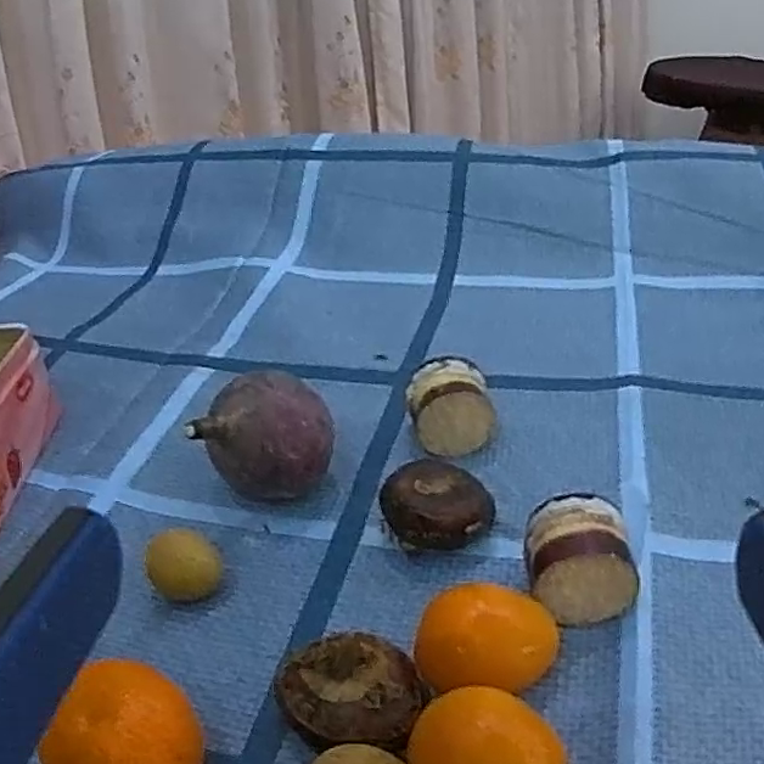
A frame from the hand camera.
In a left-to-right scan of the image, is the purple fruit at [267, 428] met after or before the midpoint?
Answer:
before
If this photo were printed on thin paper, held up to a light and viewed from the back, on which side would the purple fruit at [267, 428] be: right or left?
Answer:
right
